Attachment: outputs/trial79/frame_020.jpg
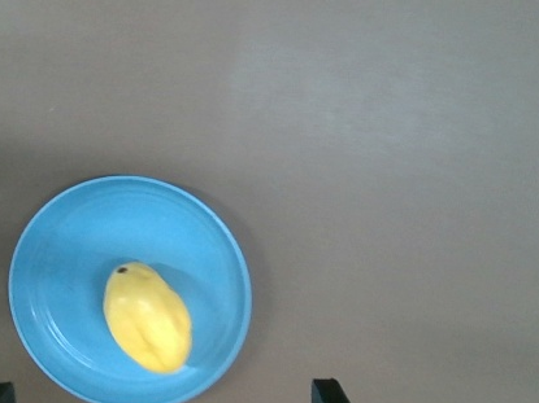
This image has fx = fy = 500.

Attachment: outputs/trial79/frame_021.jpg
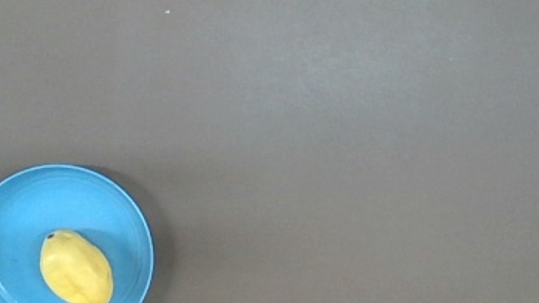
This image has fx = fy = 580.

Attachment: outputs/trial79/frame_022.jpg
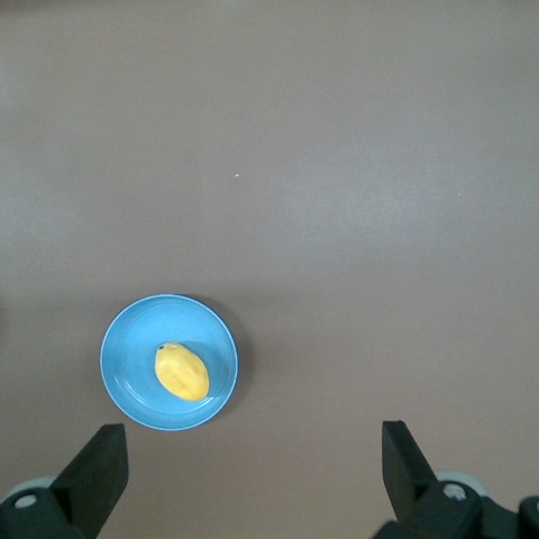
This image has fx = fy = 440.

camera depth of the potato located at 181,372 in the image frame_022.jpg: 58 centimeters
